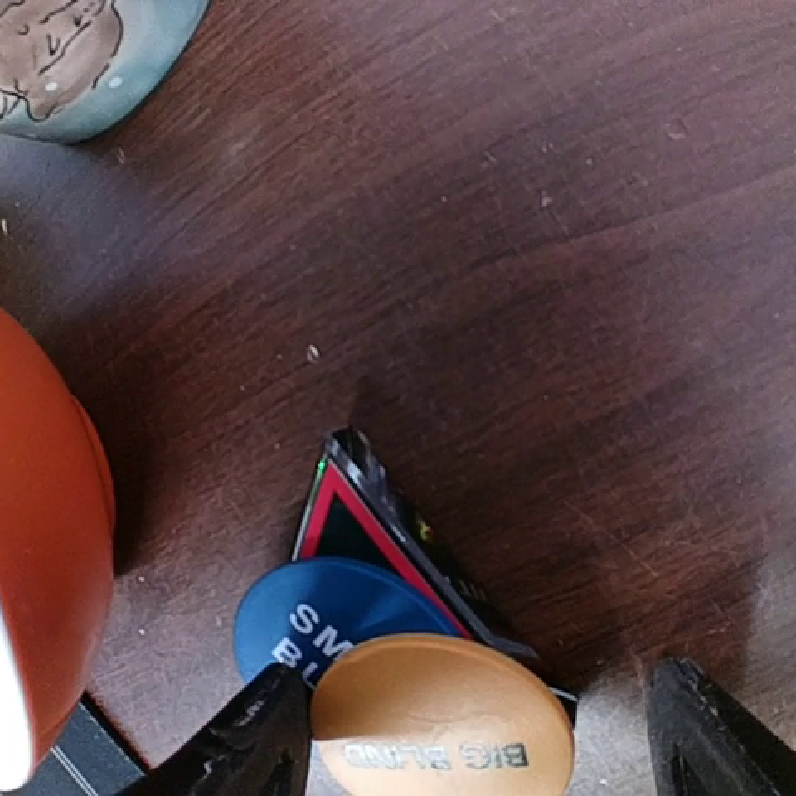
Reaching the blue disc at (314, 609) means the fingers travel 29 mm left, 17 mm up and 5 mm forward.
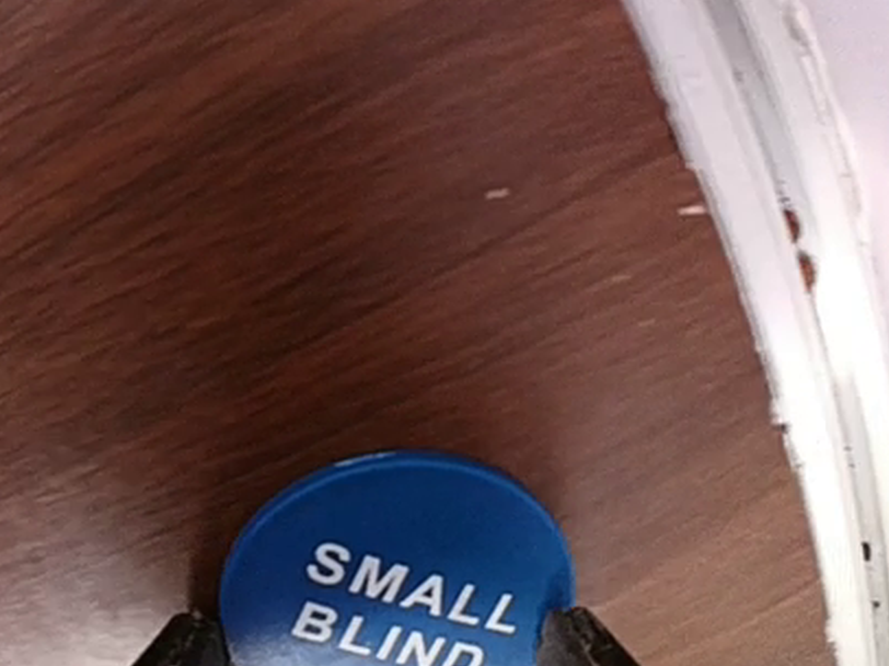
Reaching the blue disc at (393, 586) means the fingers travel 1 mm right, 12 mm up and 2 mm forward.
